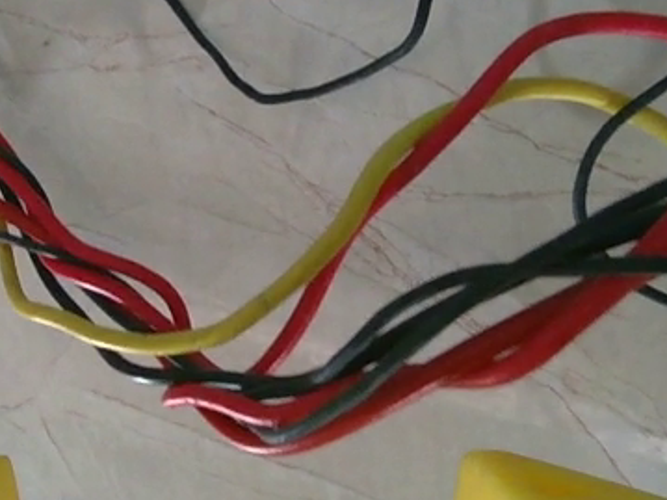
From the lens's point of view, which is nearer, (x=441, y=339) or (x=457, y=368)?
(x=457, y=368)

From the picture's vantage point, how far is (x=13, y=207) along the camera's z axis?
0.439 feet

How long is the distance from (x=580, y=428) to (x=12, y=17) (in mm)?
134

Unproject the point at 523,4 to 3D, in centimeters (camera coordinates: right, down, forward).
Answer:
(2.9, -3.8, 11.7)

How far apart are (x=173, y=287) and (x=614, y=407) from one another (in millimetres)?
82

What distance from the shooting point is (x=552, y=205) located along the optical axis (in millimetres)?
124

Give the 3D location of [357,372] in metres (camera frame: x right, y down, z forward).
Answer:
(0.003, 0.014, 0.088)

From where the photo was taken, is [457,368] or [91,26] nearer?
[457,368]

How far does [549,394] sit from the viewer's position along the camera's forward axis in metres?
0.132

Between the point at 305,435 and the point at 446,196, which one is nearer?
the point at 305,435

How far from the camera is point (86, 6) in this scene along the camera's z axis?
0.137 m

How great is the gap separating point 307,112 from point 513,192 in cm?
3.7

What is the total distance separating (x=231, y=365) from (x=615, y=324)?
0.231 feet

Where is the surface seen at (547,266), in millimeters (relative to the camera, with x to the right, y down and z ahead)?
(23, 2, 85)

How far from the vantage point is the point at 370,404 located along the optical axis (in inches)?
3.42

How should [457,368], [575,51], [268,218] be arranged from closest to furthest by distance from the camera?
[457,368] < [575,51] < [268,218]

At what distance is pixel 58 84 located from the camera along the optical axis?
0.471 ft

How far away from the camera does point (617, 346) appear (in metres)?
0.127

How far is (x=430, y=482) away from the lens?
0.466 feet

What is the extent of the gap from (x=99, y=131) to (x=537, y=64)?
0.083 metres

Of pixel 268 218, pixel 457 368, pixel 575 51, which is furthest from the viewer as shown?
pixel 268 218

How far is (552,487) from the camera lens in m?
0.084
